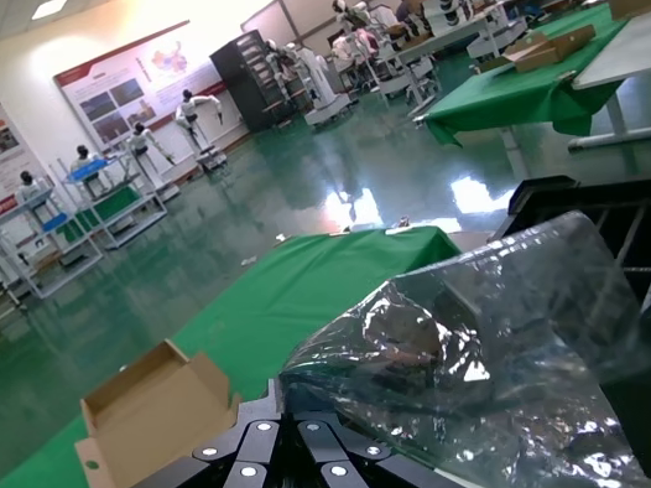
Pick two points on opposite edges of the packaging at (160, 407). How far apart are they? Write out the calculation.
Real size: about 29.7 cm
Endpoints: (80, 461), (218, 369)
Apparent size = sqrt((218 - 80)^2 + (461 - 369)^2) = 166 px
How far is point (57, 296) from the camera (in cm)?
624.8
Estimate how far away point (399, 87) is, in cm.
595.4
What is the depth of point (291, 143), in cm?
742.0
